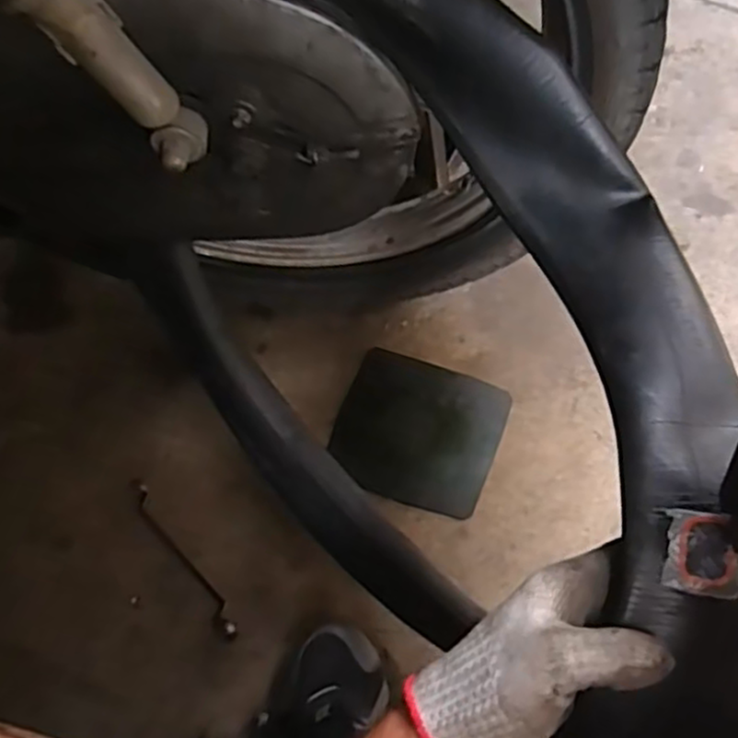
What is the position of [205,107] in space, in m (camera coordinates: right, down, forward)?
(-0.096, -0.160, 0.490)

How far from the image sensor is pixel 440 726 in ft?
1.01

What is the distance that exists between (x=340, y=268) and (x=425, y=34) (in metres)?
0.37

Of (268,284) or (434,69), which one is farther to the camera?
(268,284)

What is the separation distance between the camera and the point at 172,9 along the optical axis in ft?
1.47

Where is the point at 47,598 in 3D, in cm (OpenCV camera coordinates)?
(-30.6, 22.7, 75.5)

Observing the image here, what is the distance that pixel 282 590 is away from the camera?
706mm

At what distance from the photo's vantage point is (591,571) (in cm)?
33.1

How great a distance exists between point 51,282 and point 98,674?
44.1 cm

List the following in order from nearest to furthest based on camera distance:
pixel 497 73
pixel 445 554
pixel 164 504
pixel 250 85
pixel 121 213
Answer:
pixel 497 73, pixel 250 85, pixel 121 213, pixel 445 554, pixel 164 504

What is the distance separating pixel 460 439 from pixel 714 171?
484mm

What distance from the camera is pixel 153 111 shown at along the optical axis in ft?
1.53

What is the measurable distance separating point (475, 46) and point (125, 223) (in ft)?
1.07

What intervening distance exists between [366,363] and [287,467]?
181 mm

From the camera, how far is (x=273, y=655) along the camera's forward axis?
2.213ft

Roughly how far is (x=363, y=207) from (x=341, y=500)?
243 mm

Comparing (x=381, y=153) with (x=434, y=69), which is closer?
(x=434, y=69)

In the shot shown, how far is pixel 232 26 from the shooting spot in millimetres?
452

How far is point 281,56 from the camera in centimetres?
46.4

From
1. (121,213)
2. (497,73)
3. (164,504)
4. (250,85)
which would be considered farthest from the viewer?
(164,504)

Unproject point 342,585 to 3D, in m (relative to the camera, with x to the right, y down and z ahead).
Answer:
(-0.023, 0.212, 0.704)

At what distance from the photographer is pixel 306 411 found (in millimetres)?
822

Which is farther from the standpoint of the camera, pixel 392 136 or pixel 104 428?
pixel 104 428
